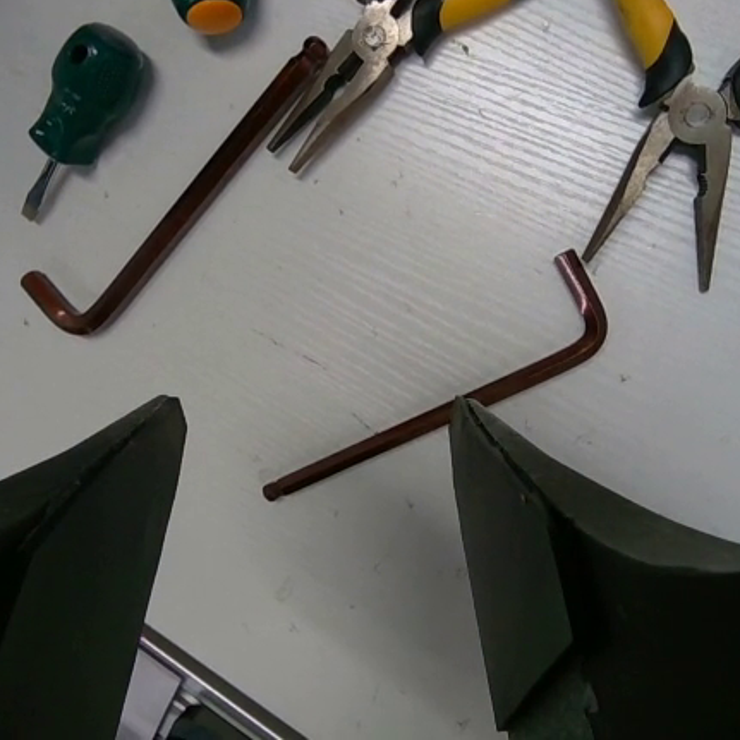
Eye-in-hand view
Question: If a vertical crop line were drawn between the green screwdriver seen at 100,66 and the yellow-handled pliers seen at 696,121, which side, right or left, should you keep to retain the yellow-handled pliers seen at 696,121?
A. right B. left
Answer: A.

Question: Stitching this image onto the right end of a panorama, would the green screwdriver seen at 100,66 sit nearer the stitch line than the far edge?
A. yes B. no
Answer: A.

